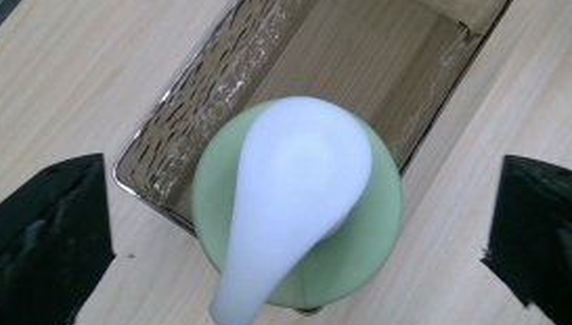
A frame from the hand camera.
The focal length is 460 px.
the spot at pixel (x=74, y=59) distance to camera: 37.9 centimeters
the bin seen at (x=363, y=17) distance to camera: 38.0 centimeters
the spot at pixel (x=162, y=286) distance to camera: 34.7 centimeters
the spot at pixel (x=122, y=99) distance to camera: 37.2 centimeters
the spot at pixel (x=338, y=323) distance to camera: 34.2 centimeters
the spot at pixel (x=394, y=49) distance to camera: 37.6 centimeters
